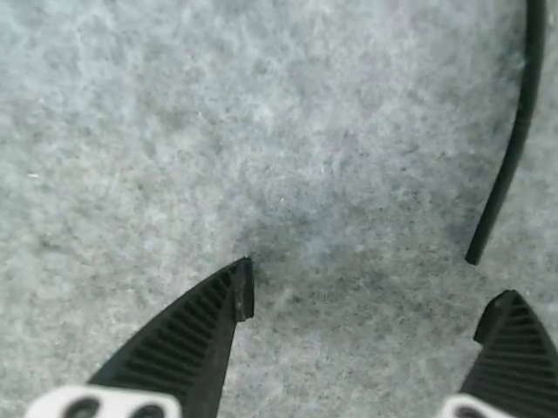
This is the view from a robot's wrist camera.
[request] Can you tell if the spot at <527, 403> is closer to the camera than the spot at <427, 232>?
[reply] Yes.
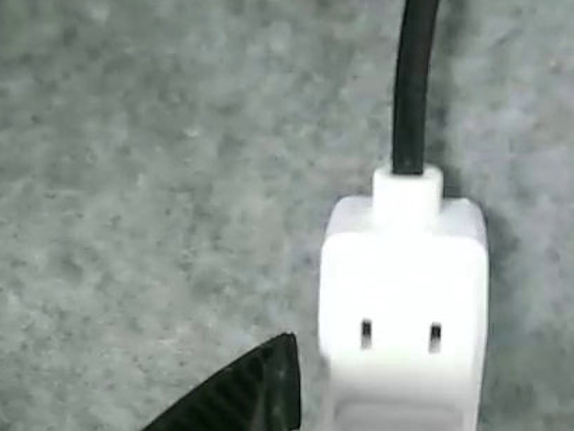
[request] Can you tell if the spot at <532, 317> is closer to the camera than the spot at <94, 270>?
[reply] Yes.
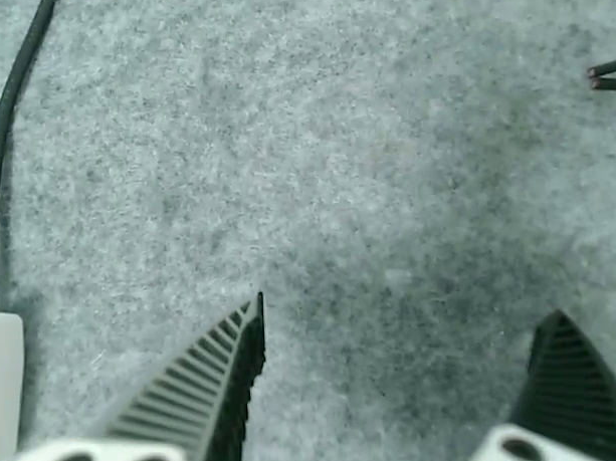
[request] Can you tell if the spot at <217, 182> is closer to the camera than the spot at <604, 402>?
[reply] No.
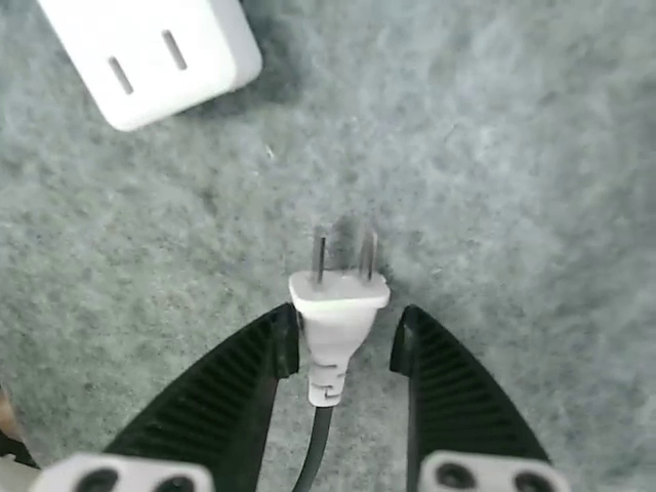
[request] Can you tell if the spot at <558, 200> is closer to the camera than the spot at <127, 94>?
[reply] No.
